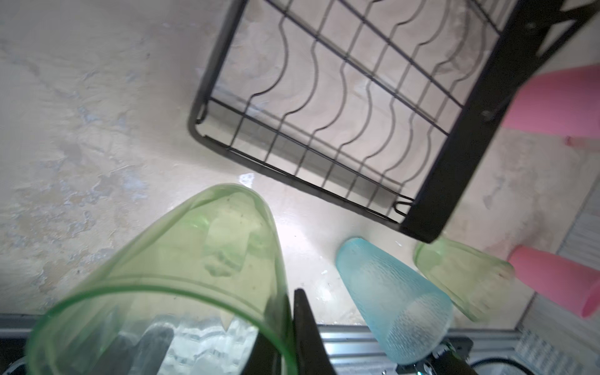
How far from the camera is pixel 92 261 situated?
0.690 feet

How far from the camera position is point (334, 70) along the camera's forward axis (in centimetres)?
22.2

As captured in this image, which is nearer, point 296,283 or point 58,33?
point 58,33

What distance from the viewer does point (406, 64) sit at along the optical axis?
0.764 feet

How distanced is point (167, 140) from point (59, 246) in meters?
0.139

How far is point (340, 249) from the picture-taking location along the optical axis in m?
0.295

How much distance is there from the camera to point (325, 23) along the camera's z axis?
207mm

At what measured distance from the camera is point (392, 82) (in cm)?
23.5

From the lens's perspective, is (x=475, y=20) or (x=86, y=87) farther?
(x=475, y=20)

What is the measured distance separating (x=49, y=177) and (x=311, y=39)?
0.269m

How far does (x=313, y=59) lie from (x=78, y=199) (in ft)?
0.851

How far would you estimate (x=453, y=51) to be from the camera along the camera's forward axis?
24.9cm

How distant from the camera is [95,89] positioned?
180 millimetres

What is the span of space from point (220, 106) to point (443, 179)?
272mm

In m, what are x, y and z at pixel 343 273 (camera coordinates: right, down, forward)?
(0.073, 0.114, 0.278)

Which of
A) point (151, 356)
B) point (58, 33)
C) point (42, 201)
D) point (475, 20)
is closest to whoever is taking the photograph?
point (151, 356)

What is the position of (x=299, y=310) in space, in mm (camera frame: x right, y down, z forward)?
(4, 45, 78)
